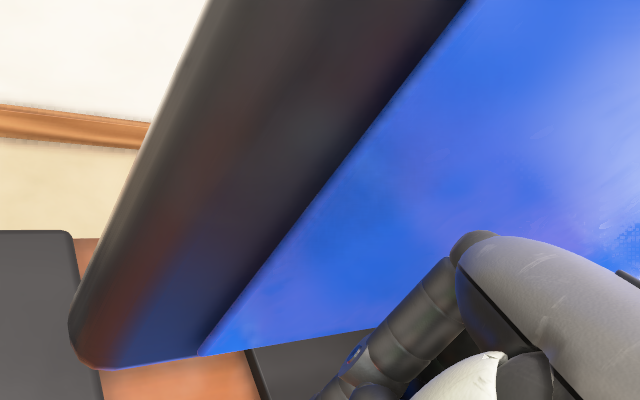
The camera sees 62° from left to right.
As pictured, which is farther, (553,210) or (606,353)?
(553,210)

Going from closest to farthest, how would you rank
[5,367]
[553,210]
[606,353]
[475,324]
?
[606,353] → [475,324] → [553,210] → [5,367]

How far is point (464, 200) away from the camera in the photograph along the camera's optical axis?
0.615ft

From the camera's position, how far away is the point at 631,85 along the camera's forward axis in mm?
170

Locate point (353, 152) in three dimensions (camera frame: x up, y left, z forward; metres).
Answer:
(0.012, -0.009, 0.140)

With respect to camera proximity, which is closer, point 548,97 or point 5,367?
point 548,97

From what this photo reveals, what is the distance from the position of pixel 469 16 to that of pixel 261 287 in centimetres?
10.5

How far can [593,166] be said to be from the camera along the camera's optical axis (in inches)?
8.31

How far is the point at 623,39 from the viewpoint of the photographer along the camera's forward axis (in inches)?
5.76

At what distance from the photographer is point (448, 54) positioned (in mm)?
122

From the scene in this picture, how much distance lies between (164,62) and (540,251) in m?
1.417

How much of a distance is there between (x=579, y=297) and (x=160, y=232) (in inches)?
4.29

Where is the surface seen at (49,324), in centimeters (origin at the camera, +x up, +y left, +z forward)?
(-7.3, 15.8, 31.4)

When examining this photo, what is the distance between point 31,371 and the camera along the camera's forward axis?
0.292 metres

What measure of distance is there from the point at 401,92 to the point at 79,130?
145.8 centimetres

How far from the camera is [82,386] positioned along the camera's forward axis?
0.988 feet

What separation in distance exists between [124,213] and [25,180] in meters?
1.313

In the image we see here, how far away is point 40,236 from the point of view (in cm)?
34.9

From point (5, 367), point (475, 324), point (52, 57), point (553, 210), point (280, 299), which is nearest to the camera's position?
point (475, 324)

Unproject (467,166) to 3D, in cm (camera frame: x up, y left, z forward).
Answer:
(1.0, -4.6, 16.8)

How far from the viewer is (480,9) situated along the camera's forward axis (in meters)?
0.114

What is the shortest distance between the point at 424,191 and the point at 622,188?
13.1 cm
